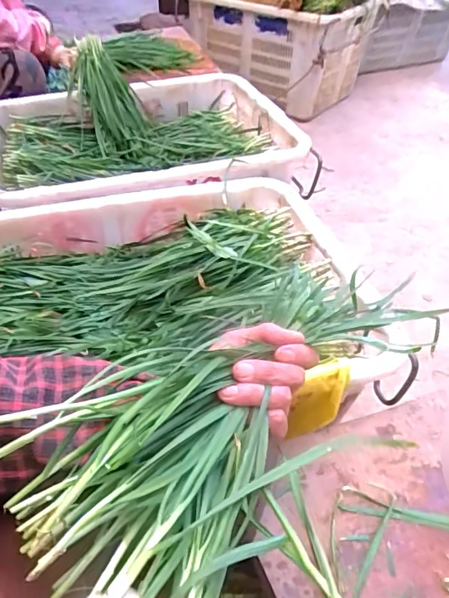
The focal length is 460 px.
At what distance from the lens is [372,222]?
1519 millimetres

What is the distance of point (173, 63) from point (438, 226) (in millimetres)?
947

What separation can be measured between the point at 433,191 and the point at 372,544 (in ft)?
4.327

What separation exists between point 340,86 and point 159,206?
55.23 inches

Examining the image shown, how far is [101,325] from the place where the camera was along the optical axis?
2.298 feet

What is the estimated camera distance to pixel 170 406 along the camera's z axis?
1.052ft

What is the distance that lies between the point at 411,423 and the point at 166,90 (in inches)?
40.27

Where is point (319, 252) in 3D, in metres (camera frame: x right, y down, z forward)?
(0.153, -0.072, 0.810)

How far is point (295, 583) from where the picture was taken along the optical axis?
467 millimetres

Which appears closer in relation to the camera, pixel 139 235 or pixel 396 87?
pixel 139 235

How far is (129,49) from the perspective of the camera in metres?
1.374

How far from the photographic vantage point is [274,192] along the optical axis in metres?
0.904

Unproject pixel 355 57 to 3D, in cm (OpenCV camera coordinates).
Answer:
(47.1, -88.9, 190.5)

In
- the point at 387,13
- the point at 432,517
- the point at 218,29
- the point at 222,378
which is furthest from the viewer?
the point at 387,13

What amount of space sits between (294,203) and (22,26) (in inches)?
32.61

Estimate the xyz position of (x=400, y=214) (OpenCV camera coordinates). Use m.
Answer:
(0.531, -0.247, 1.534)

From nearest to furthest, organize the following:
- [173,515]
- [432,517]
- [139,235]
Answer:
[173,515]
[432,517]
[139,235]

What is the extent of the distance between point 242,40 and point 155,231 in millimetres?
1320

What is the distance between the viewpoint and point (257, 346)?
0.379 m

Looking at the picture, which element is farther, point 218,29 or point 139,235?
point 218,29

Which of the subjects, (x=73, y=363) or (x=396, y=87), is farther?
(x=396, y=87)

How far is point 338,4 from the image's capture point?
67.01 inches

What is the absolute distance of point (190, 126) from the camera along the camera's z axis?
126.5 centimetres
